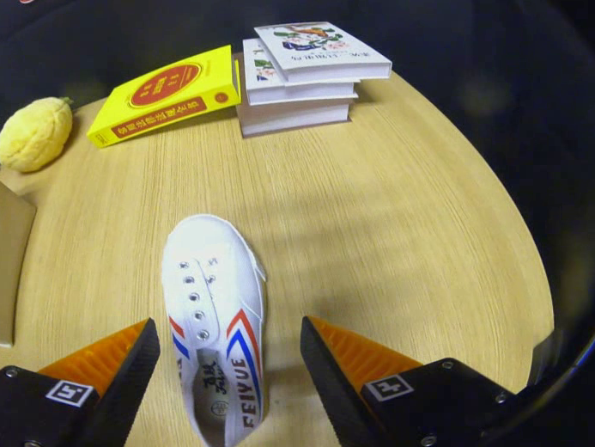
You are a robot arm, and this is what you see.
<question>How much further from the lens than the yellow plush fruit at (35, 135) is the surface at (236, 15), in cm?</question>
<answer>12.9</answer>
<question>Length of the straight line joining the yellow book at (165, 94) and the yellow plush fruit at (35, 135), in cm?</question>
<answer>25.3</answer>
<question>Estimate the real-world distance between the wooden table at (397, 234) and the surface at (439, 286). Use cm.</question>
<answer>7.2</answer>
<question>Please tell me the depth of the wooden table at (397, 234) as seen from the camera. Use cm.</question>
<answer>26.7</answer>
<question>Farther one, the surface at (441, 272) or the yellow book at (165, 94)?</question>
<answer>yellow book at (165, 94)</answer>
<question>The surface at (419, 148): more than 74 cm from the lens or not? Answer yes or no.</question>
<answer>No.</answer>
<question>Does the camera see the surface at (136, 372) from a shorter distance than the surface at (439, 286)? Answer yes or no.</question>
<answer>Yes.</answer>
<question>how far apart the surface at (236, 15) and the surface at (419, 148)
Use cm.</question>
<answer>47.8</answer>
